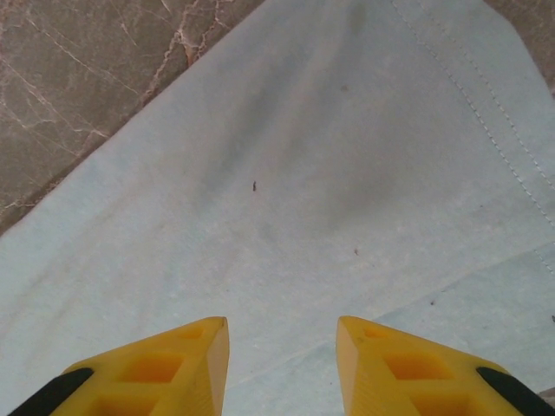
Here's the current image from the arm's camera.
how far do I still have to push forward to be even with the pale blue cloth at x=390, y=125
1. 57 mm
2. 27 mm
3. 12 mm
1. 57 mm

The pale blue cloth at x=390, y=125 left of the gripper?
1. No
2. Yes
1. No

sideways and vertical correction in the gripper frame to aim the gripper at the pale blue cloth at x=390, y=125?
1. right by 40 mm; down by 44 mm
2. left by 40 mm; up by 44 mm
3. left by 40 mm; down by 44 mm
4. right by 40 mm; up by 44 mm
4. right by 40 mm; up by 44 mm

